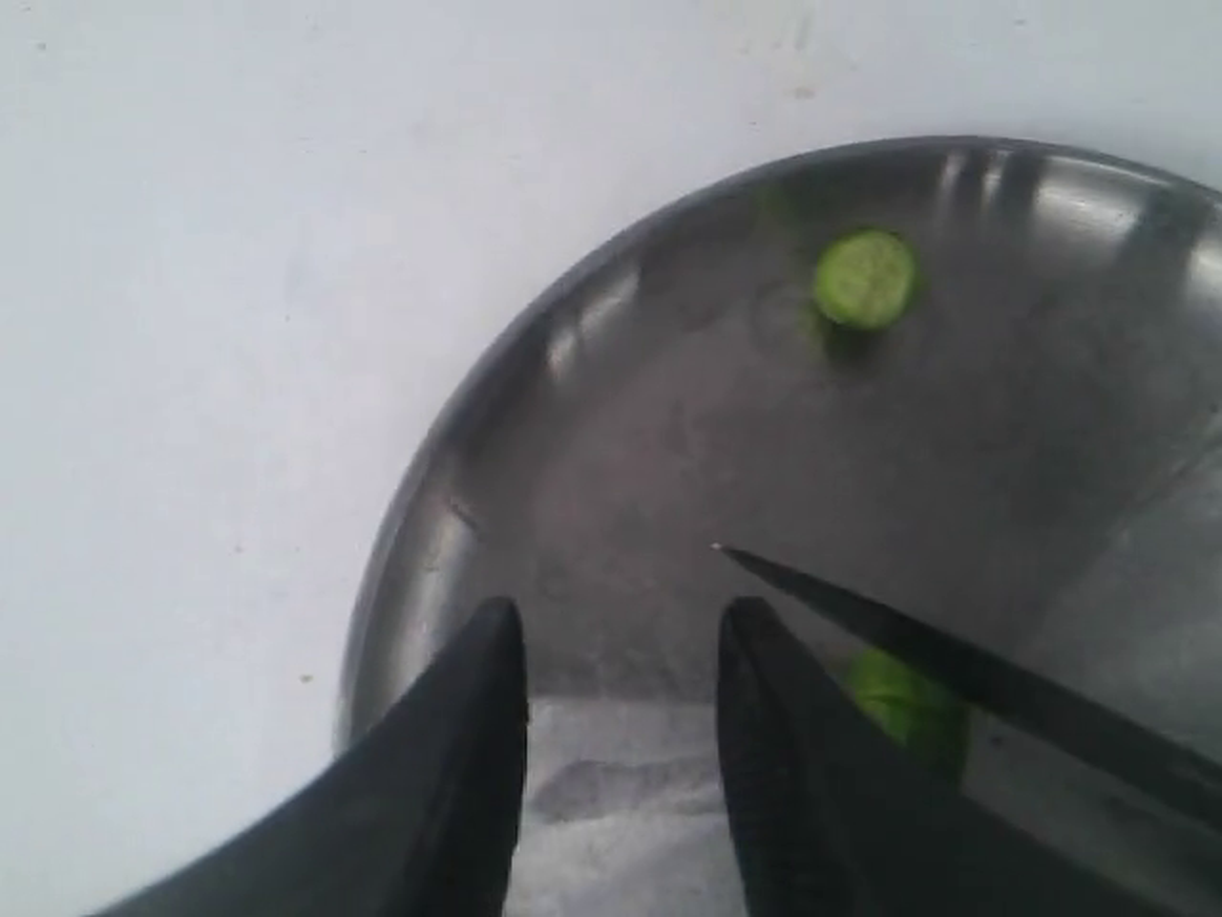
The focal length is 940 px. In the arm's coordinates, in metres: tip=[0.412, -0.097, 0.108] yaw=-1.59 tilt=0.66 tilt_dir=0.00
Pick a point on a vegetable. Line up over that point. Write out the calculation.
Vegetable: at (863, 291)
Where the gripper would land: (621, 685)
Error right in the image ≈ 0.054 m
Error up in the image ≈ 0.083 m
Image right, in the arm's axes = (cos(yaw), sin(yaw)) = (cos(-1.59), sin(-1.59)) = (-0.019, -1.000)
Image up, in the arm's axes = (-sin(yaw), cos(yaw)) = (1.000, -0.019)
Move = error right × image right + error up × image up = 0.054 × (-0.019, -1.000) + 0.083 × (1.000, -0.019) = (0.082, -0.056) m
New position = tip + move = (0.412, -0.097) + (0.082, -0.056) = (0.494, -0.153) m
Length of the move = √(0.082² + (-0.056)²) = 0.099 m
Lined up already (within 0.02 m)? 0.099 ≥ 0.02, so no
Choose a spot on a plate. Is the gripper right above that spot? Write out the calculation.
Plate: at (999, 467)
Where the gripper would land: (621, 685)
Error right in the image ≈ 0.085 m
Error up in the image ≈ 0.048 m
Image right, in the arm's axes = (cos(yaw), sin(yaw)) = (cos(-1.59), sin(-1.59)) = (-0.019, -1.000)
Image up, in the arm's axes = (-sin(yaw), cos(yaw)) = (1.000, -0.019)
Move = error right × image right + error up × image up = 0.085 × (-0.019, -1.000) + 0.048 × (1.000, -0.019) = (0.046, -0.086) m
New position = tip + move = (0.412, -0.097) + (0.046, -0.086) = (0.458, -0.183) m
Length of the move = √(0.046² + (-0.086)²) = 0.098 m
Lined up (within 0.02 m)? 0.098 ≥ 0.02, so no
